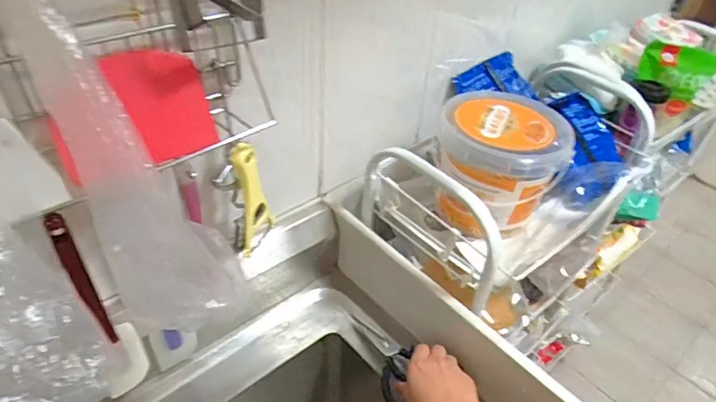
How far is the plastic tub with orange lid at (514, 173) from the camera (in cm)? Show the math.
Edge pixels: (506, 92), (506, 234)
Physical span ~ 20.0 cm
Span in pixels = 234 - 92 = 142 px
Focal length ~ 480 px
Distance = focal length * physical span / span in pixels = 480 * 20.0 / 142 = 67.6 cm
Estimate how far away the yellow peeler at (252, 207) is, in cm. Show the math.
Edge pixels: (237, 143), (252, 252)
Physical span ~ 12.1 cm
Span in pixels = sqrt((252 - 237)**2 + (252 - 143)**2) = 110 px
Distance = focal length * physical span / span in pixels = 480 * 12.1 / 110 = 52.8 cm
